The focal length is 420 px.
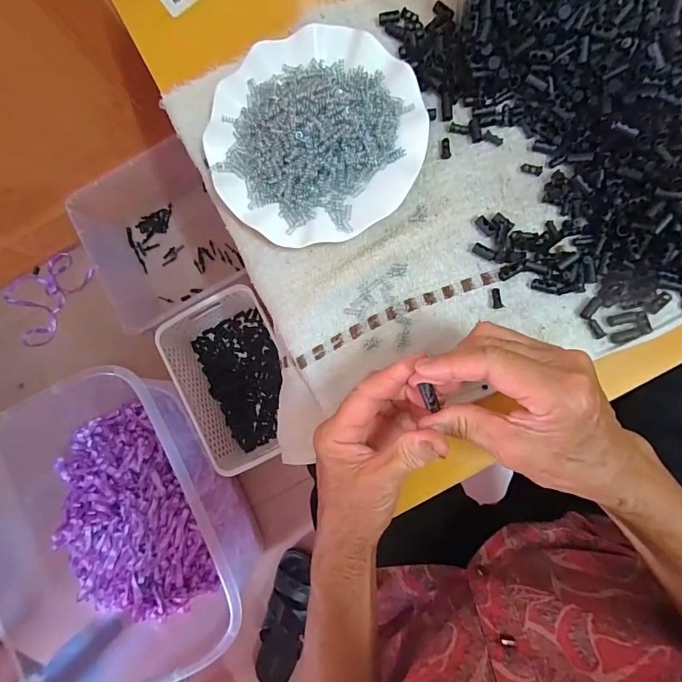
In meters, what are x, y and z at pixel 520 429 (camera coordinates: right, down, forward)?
(0.102, 0.050, 0.236)

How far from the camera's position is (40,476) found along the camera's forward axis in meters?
0.856

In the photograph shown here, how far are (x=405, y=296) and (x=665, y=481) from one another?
21.3 centimetres

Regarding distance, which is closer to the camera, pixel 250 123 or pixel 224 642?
pixel 250 123

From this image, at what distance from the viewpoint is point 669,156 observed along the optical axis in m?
0.305

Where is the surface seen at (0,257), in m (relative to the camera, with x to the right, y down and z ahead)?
(-0.713, -0.174, 0.869)

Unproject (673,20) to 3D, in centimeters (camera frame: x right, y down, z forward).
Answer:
(24.6, -23.7, 30.7)

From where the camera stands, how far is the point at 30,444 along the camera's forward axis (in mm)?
840

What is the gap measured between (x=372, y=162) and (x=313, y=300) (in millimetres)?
126

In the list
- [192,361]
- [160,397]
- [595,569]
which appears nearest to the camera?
[595,569]

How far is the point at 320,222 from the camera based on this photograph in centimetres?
34.9

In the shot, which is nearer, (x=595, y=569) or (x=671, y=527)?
(x=671, y=527)

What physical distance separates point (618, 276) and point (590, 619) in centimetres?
25.1

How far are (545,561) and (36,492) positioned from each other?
37.26 inches

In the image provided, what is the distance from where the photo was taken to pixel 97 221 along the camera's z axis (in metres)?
0.827

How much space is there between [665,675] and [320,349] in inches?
11.77

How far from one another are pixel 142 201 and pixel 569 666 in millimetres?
970

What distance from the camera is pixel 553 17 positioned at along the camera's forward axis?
321 mm

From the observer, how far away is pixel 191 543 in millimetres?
751

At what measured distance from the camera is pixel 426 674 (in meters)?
0.257

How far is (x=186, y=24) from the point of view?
15.87 inches

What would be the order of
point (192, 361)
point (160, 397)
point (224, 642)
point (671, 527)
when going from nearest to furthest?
1. point (671, 527)
2. point (224, 642)
3. point (160, 397)
4. point (192, 361)

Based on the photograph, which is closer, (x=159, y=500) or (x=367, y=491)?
(x=367, y=491)
